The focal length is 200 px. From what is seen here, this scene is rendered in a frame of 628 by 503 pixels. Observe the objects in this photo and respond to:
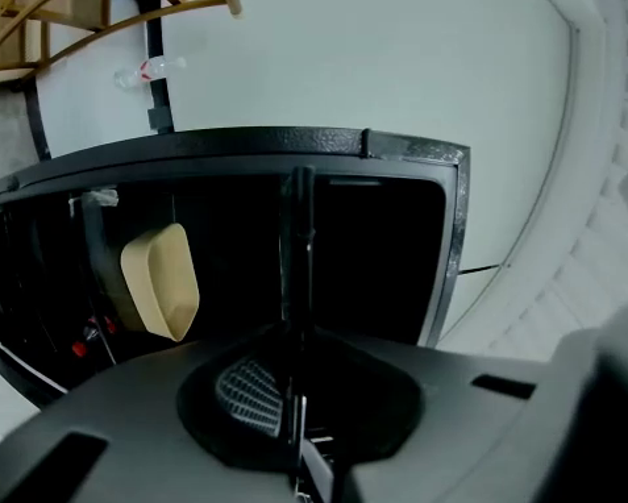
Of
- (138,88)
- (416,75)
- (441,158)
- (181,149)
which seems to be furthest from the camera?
(416,75)

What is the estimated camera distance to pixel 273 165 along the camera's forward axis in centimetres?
13.2

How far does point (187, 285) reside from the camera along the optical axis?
31.1 cm

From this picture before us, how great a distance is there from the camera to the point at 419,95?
0.537m

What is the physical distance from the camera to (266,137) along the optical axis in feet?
0.407

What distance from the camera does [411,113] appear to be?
57.9cm

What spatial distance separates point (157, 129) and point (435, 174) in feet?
2.762

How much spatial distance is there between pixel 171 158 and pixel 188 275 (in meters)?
0.249

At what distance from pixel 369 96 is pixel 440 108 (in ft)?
0.987

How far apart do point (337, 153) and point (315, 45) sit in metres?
0.595

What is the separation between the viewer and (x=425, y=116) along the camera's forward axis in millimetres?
588

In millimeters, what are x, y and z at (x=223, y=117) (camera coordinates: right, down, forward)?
(-287, -425, 506)

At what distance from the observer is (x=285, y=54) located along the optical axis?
411 mm

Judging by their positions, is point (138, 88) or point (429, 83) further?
point (429, 83)

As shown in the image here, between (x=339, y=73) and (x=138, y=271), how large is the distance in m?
0.710

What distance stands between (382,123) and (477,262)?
1.224 meters

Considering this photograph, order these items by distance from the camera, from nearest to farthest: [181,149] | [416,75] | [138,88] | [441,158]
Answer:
[181,149], [441,158], [138,88], [416,75]

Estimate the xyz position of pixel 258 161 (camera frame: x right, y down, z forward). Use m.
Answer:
(-0.039, -0.065, 0.129)

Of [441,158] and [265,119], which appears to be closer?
[441,158]

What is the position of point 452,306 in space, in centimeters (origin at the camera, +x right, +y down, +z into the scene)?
(117.9, 48.9, 154.0)

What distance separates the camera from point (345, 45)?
414 mm

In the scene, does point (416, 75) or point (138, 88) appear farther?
point (416, 75)

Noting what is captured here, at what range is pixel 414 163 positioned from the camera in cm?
14.6
